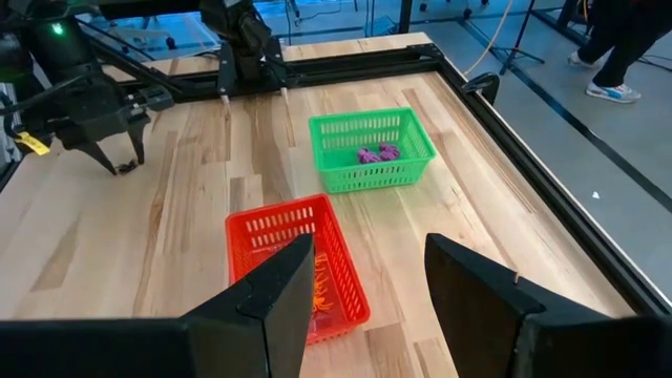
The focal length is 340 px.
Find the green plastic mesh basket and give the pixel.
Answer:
(370,147)

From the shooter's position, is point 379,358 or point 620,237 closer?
point 379,358

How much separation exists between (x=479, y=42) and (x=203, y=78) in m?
2.63

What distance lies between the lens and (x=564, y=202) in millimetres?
428

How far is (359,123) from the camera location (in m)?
0.50

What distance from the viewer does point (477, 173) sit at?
0.48m

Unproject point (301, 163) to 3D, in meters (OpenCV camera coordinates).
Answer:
(-0.060, -0.037, 0.505)

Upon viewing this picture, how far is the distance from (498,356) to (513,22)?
3.50m

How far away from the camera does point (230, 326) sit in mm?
45

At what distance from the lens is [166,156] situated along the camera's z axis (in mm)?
520

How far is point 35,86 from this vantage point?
382 mm

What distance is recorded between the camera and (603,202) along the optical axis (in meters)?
1.55

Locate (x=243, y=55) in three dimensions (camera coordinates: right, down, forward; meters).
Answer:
(-0.175, -0.234, 0.595)

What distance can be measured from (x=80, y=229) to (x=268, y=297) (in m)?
0.48

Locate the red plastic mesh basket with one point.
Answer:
[338, 269]

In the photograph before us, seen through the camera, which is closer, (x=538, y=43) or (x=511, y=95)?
(x=511, y=95)

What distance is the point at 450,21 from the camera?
297.6cm

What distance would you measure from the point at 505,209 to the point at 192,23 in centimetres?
290.6

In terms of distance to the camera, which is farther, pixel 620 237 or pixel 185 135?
pixel 620 237
